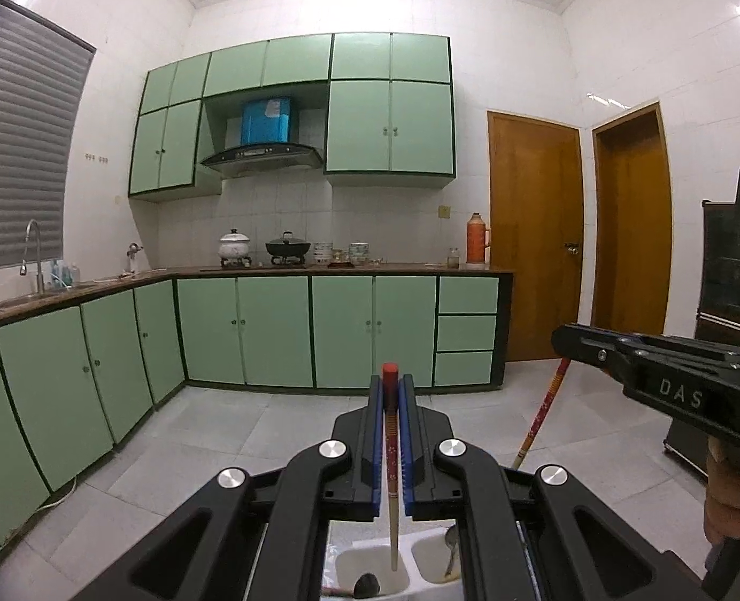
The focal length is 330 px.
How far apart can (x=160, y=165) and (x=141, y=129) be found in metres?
0.418

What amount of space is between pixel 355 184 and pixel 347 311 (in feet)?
2.954

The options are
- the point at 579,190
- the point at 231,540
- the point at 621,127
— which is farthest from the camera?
the point at 579,190

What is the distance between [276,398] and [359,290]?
847 millimetres

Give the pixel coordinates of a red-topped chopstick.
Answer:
(390, 449)

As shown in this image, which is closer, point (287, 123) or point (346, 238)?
point (287, 123)

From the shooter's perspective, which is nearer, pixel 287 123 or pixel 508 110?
pixel 287 123

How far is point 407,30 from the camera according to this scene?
2.015 meters

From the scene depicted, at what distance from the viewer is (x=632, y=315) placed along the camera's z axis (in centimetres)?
192.7

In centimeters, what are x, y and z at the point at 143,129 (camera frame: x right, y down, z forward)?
(-173.3, -127.9, 178.0)

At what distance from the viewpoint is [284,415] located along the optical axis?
1.731m

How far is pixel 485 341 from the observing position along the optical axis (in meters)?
1.911

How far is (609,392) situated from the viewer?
1.760 meters

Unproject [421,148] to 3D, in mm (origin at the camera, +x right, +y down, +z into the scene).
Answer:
(301, -919, 1810)

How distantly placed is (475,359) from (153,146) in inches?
105.87

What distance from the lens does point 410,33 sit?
1.646 meters

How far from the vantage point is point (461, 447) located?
76 mm

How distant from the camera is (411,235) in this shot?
2339 mm
